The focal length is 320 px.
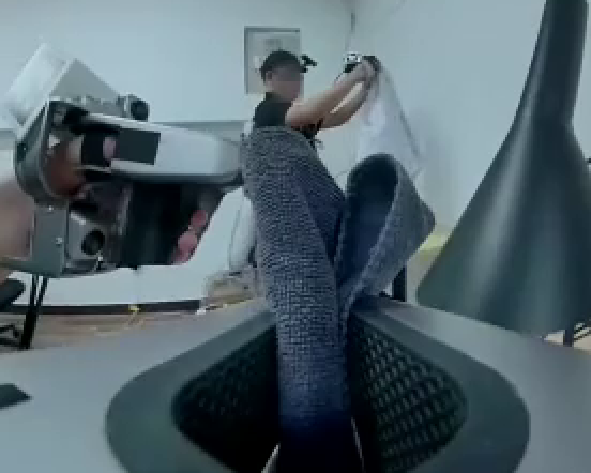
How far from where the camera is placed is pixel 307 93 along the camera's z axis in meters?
2.415

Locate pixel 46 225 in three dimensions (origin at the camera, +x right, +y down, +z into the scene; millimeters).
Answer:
(-158, 2, 184)

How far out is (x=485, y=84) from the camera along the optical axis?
1.205m

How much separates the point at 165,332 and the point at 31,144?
17.1 centimetres

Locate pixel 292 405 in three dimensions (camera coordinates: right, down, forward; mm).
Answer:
(-1, 48, 92)

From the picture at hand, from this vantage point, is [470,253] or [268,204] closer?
[268,204]

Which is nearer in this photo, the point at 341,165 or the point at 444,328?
the point at 444,328

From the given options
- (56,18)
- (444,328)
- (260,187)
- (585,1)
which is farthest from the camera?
(56,18)

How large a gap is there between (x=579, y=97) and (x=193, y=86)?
7.813 feet

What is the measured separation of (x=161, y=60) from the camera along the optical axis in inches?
83.45

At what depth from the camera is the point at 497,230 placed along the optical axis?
0.649 feet

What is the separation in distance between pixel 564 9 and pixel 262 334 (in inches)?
13.60

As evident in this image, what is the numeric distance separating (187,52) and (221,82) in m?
0.359

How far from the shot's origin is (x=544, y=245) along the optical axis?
0.562 ft

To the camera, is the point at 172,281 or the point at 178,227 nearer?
the point at 178,227

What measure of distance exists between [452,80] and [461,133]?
286mm

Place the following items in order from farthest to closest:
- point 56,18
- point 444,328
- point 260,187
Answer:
point 56,18 > point 260,187 > point 444,328

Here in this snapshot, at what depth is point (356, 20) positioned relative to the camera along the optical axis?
87.26 inches

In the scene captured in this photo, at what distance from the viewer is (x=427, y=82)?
1597 mm

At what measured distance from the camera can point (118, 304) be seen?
8.286 feet

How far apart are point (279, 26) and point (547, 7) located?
2.521 metres

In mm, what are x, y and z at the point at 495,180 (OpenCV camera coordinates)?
(151, -35, 217)

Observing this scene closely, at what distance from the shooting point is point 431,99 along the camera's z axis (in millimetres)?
1602
